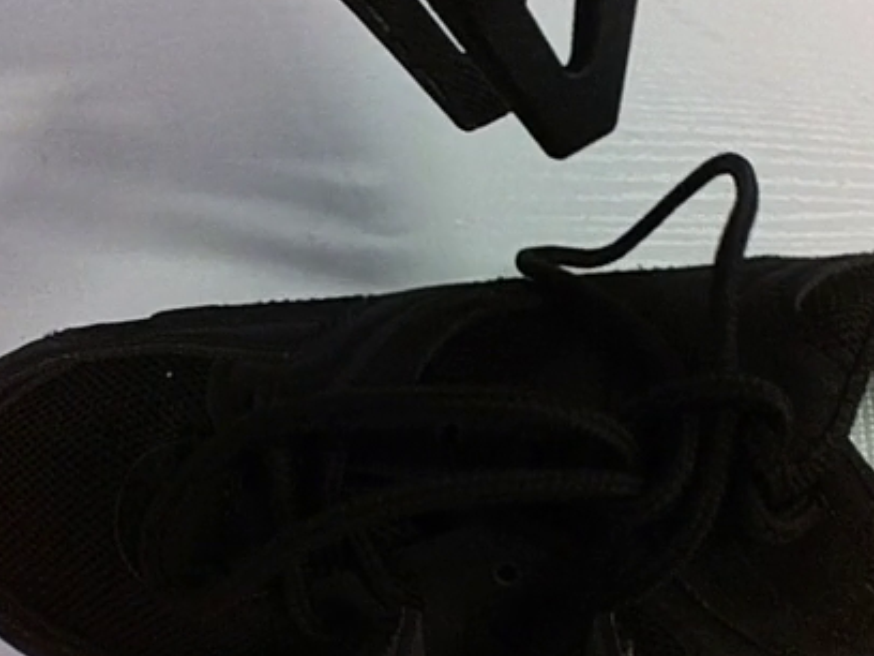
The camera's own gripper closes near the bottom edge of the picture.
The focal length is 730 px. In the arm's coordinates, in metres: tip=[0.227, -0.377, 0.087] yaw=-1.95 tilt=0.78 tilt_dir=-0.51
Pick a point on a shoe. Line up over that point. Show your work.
Shoe: pixel (198, 509)
Spot straight below the gripper: (508, 629)
Offset right in the image ≈ -0.050 m
Offset up in the image ≈ 0.017 m
Image right, in the arm's axes = (cos(yaw), sin(yaw)) = (cos(-1.95), sin(-1.95)) = (-0.370, -0.929)
Image up, in the arm's axes = (-sin(yaw), cos(yaw)) = (0.929, -0.370)
Move = offset right × image right + offset up × image up = -0.050 × (-0.370, -0.929) + 0.017 × (0.929, -0.370) = (0.034, 0.040) m
Goal = tip + move = (0.227, -0.377) + (0.034, 0.040) = (0.261, -0.337) m
Distance to move = √(0.034² + 0.040²) = 0.052 m
Lined up before the move (within 0.02 m)? 0.052 ≥ 0.02, so no
